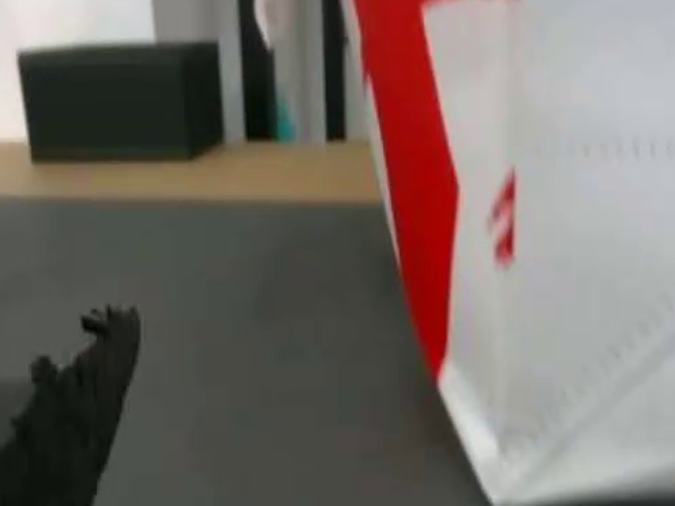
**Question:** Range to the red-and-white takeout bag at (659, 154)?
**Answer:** Its depth is about 8.3 inches.

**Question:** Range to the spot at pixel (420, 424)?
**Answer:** Its depth is about 12.1 inches.

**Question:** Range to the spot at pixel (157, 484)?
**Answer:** Its depth is about 11.0 inches.

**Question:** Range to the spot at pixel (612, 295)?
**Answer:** Its depth is about 8.7 inches.

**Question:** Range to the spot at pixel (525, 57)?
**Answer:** Its depth is about 8.3 inches.

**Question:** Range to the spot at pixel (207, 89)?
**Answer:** Its depth is about 33.2 inches.

